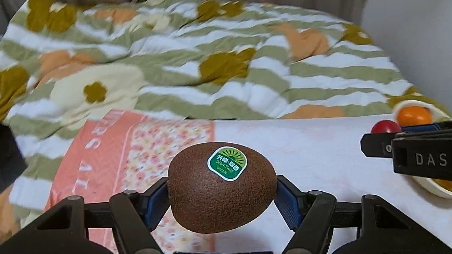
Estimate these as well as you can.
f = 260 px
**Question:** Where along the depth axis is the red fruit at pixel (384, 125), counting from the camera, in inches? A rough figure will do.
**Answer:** 7in.

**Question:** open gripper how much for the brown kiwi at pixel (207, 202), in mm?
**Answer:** 57mm.

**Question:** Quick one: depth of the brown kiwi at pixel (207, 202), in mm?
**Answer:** 120mm.

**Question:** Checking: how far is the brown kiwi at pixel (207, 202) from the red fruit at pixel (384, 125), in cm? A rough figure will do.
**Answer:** 15cm.

